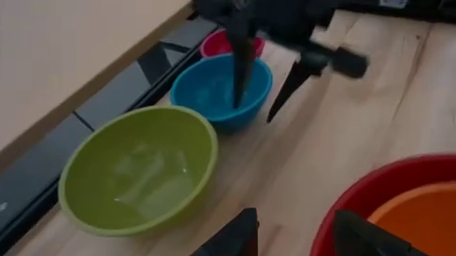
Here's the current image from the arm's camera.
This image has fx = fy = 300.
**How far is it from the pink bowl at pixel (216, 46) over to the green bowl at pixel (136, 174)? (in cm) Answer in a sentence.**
The distance from the pink bowl at pixel (216, 46) to the green bowl at pixel (136, 174) is 31.5 centimetres.

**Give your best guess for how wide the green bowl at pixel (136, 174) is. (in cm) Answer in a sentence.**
The true width of the green bowl at pixel (136, 174) is 17.9 centimetres.

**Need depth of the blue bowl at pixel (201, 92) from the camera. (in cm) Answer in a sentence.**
Looking through the camera, the blue bowl at pixel (201, 92) is about 47.8 centimetres away.

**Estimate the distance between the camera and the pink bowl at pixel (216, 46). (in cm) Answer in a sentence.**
From the viewpoint of this photo, the pink bowl at pixel (216, 46) is 58.4 centimetres away.

